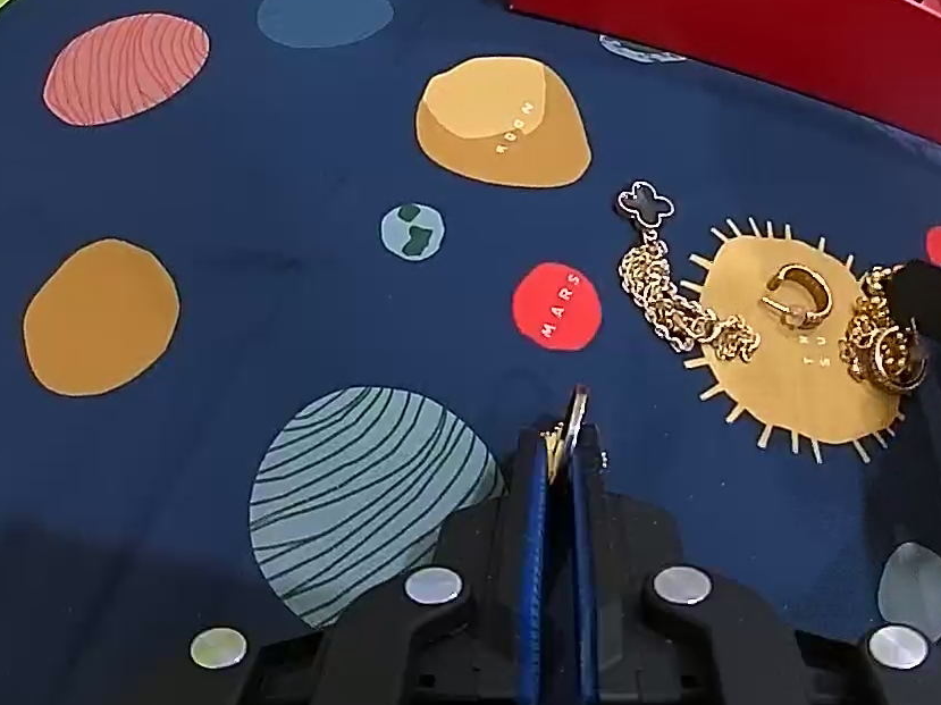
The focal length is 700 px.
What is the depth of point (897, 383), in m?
0.162
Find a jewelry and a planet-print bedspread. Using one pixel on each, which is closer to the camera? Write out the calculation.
Jewelry: pixel (685, 322), depth: about 15.6 cm
Planet-print bedspread: pixel (156, 333), depth: about 12.0 cm
Compare the depths: 12.0 < 15.6
Closer: planet-print bedspread
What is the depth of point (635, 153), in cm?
18.6
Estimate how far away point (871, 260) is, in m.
0.188
